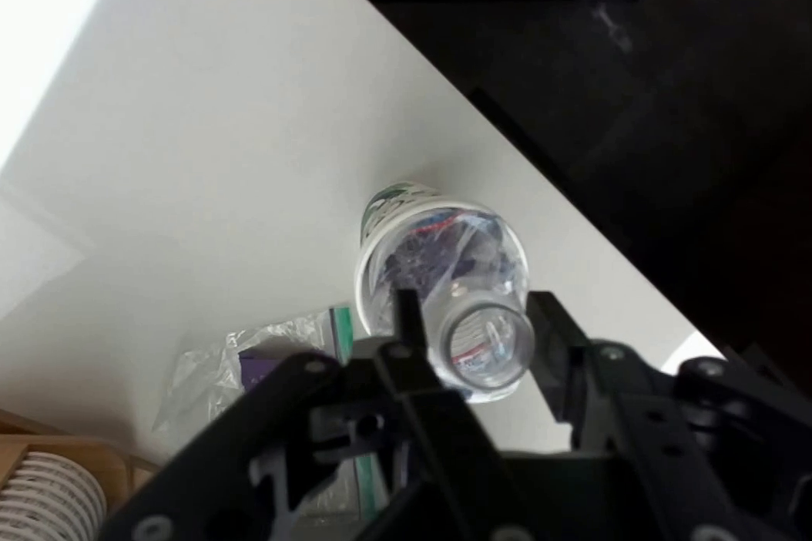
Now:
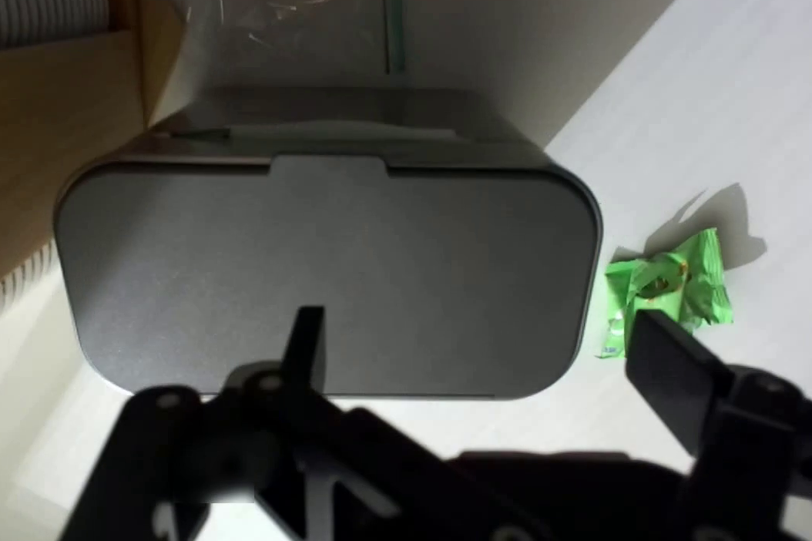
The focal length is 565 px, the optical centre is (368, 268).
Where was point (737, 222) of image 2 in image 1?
out of view
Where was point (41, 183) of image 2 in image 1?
out of view
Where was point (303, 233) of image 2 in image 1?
out of view
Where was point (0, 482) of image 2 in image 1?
out of view
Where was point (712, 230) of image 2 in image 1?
out of view
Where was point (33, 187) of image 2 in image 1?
out of view
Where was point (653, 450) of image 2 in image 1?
out of view
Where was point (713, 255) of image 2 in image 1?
out of view
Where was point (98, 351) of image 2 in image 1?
out of view
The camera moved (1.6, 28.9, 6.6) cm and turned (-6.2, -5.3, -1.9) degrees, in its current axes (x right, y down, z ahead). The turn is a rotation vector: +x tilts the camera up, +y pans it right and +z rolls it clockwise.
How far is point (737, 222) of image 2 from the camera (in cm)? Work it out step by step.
In image 1: out of view, so can't triangulate
Estimated depth: about 48.4 cm
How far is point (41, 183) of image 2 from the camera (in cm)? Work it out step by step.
In image 1: out of view, so can't triangulate
Estimated depth: about 28.0 cm
